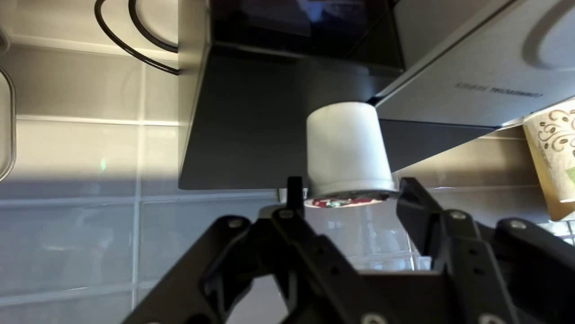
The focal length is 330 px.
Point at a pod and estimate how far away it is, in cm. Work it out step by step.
Pixel: (348, 148)
Opposite edges: (346, 102), (351, 206)
Apparent size = sqrt((351 - 346)^2 + (206 - 102)^2) = 104 px
True size: about 5.1 cm
Depth = focal length * true size / apparent size = 330 * 5.1 / 104 = 16.2 cm
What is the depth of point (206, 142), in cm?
19.5
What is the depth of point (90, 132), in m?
0.415
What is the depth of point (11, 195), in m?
0.371
